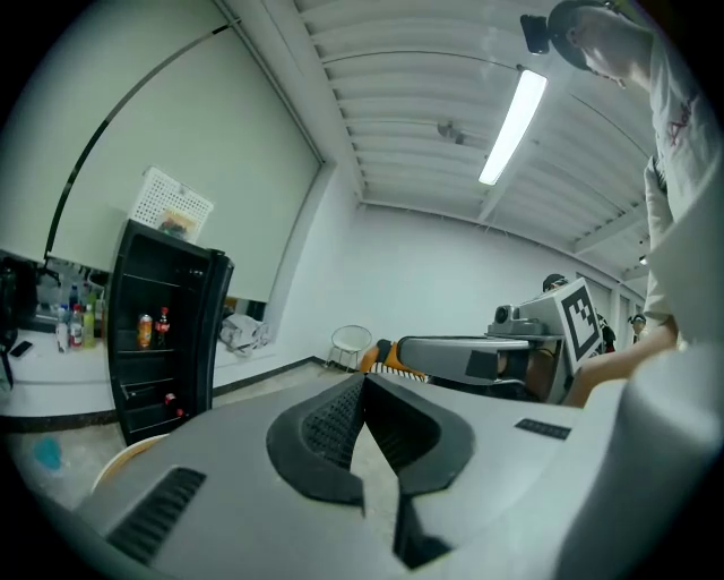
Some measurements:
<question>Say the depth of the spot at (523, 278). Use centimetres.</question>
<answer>212.3 cm</answer>
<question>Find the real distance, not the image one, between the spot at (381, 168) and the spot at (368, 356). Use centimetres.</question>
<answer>252.7 cm</answer>
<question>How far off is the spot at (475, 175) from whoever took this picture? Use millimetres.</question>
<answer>1705 mm</answer>
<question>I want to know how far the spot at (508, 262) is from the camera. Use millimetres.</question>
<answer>2213 mm</answer>
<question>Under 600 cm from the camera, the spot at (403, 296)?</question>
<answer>Yes</answer>
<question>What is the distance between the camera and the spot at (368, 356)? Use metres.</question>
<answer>1.863 m</answer>
